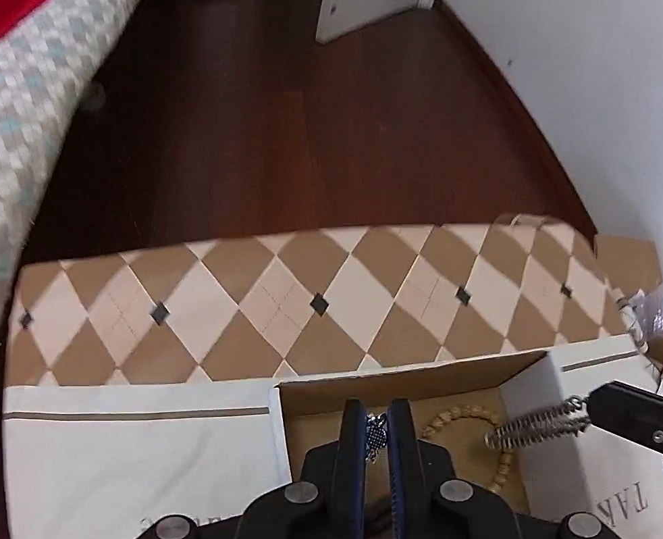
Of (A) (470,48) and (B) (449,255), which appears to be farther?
(A) (470,48)

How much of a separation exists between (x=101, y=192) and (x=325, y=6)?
38.06 inches

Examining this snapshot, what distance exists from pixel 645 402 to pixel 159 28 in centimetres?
177.1

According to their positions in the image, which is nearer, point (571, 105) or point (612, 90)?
point (612, 90)

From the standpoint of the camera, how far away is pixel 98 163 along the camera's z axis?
3.068 feet

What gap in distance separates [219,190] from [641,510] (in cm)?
96.1

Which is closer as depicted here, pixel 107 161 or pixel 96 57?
pixel 96 57

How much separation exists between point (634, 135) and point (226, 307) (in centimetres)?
103.9

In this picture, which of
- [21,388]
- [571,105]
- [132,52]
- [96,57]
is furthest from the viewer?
[132,52]

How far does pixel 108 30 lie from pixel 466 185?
944mm

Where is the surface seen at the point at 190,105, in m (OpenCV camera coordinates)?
(-0.412, -0.475, 1.089)

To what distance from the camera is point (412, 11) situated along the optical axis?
5.640 feet

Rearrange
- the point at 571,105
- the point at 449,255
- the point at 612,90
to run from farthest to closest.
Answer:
the point at 571,105, the point at 612,90, the point at 449,255

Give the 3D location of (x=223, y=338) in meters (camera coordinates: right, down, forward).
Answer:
(-0.077, 0.048, 0.286)

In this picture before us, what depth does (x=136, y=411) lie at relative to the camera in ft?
0.816

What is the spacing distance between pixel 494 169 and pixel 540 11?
24.44 inches

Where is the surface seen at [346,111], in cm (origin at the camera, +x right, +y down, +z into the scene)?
(3.7, -46.4, 116.2)

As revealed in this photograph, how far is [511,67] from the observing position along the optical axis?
1.295m

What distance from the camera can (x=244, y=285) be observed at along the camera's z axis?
31.1 centimetres

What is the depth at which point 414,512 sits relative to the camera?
0.070 meters

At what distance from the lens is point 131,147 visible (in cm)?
97.4

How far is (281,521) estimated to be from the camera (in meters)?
0.065

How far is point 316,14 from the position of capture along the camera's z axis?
5.000 ft
